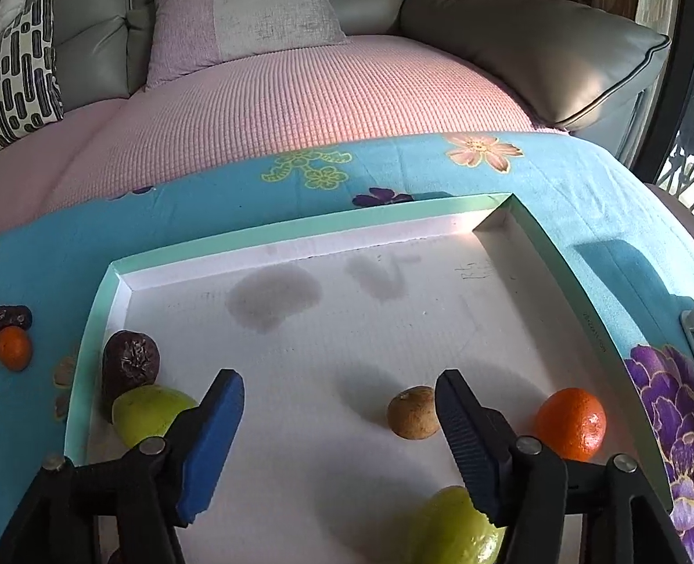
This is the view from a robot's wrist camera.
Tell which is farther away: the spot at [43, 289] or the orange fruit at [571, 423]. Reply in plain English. As for the spot at [43, 289] and the orange fruit at [571, 423], the farther away is the spot at [43, 289].
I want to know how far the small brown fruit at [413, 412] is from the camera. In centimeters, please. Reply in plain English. From where the picture was taken, the small brown fruit at [413, 412] is about 14.9cm away.
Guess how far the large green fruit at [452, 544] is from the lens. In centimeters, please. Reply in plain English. Looking through the camera, the large green fruit at [452, 544] is about 10.0cm away.
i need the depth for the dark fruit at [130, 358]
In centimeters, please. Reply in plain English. The dark fruit at [130, 358] is at a depth of 16.5cm.
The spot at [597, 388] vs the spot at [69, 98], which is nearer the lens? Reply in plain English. The spot at [597, 388] and the spot at [69, 98] differ in depth, and the closer of them is the spot at [597, 388].
